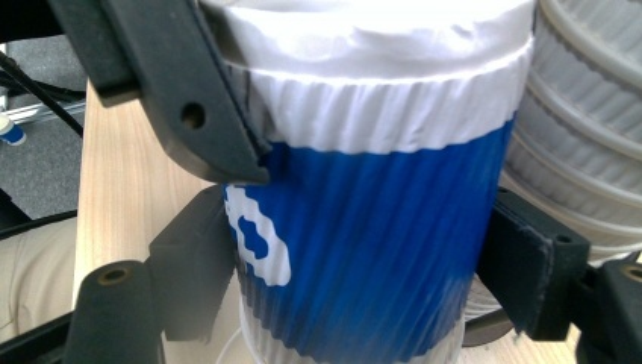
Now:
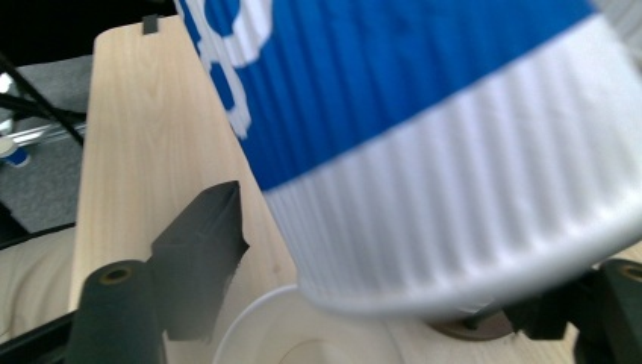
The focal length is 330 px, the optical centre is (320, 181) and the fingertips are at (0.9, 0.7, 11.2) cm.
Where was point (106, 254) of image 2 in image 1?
[106, 253]
